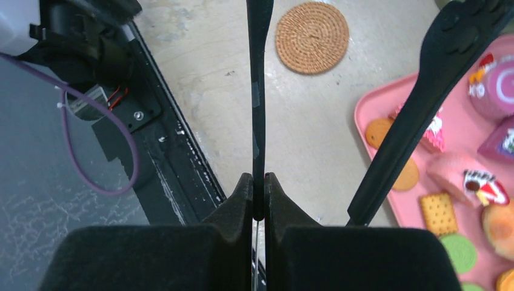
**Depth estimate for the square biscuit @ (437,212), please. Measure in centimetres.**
Roughly 30.7cm.

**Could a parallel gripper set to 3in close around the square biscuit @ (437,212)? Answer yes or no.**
Yes

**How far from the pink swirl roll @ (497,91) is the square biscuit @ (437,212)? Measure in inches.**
Best guess: 5.8in.

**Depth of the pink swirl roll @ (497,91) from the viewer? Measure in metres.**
Maybe 0.280m.

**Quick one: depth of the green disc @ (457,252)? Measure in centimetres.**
30.2cm from the camera.

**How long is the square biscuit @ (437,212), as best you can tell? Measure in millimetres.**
Around 49mm long.

